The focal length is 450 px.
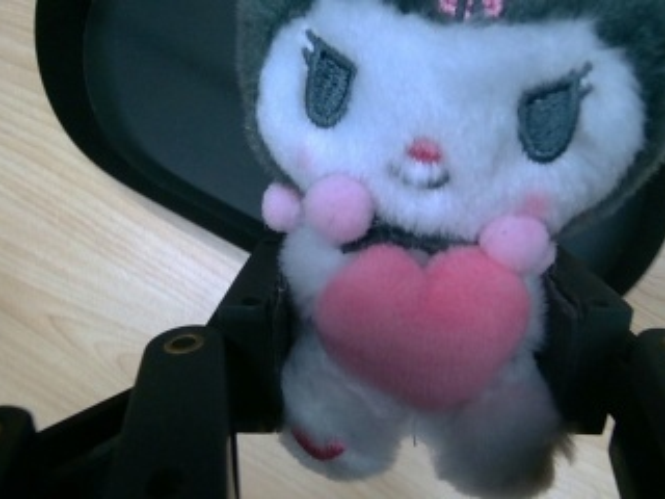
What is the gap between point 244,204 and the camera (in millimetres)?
233

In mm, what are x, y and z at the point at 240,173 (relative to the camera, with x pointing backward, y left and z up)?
(-233, 46, 38)

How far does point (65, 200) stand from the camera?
0.256 m

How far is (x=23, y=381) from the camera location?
0.876 ft

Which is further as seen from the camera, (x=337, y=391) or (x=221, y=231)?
(x=221, y=231)

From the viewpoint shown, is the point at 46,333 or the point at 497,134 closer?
the point at 497,134

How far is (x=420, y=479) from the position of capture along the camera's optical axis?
0.221m

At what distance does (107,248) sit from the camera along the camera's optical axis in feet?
0.828

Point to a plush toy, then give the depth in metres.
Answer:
(427, 260), 0.073 metres

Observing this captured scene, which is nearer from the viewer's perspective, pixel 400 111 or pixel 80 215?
pixel 400 111

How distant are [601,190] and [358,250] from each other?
39 mm

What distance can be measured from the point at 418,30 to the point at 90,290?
0.811ft

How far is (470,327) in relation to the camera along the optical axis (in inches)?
2.67

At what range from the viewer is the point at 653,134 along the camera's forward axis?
0.062m

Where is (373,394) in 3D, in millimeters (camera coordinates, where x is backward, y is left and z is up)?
(-76, -7, -24)

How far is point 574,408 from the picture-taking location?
0.074 m

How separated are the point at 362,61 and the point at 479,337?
45mm

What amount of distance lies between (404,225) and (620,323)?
38mm
